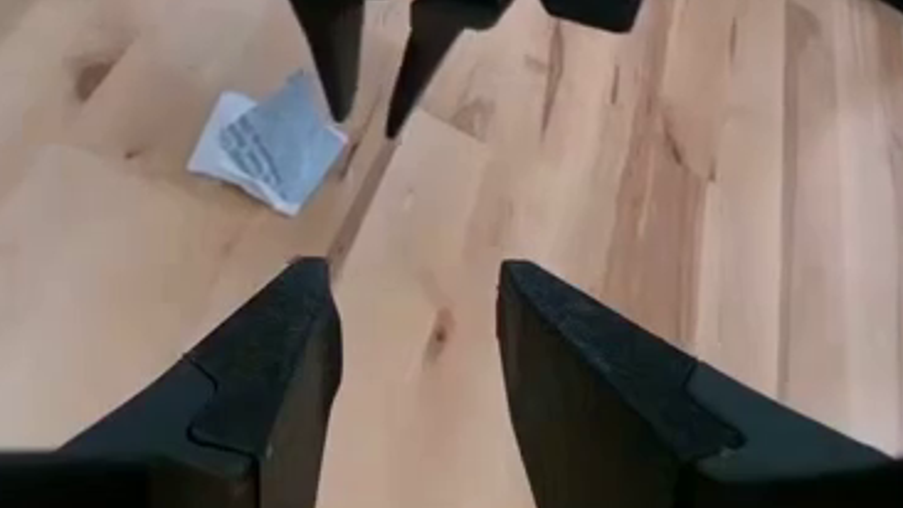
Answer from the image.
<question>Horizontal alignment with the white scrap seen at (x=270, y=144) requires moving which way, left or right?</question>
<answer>left</answer>
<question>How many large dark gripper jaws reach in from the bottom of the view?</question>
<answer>Two</answer>
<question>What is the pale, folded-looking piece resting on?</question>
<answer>It is resting on a wooden surface.</answer>
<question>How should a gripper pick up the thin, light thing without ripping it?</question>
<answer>Pinch an edge gently</answer>
